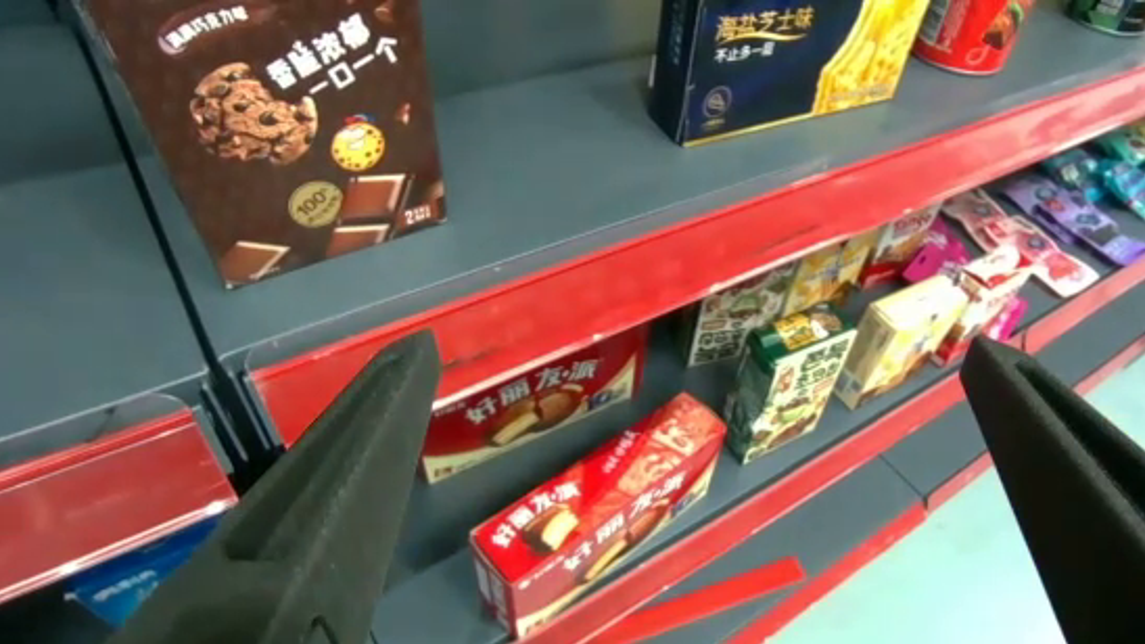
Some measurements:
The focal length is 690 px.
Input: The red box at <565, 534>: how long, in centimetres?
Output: It measures roughly 22.9 centimetres.
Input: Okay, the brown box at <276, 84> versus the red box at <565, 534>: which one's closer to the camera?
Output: The closer one is the brown box.
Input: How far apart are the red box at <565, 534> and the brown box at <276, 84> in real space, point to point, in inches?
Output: Around 13.9 inches.
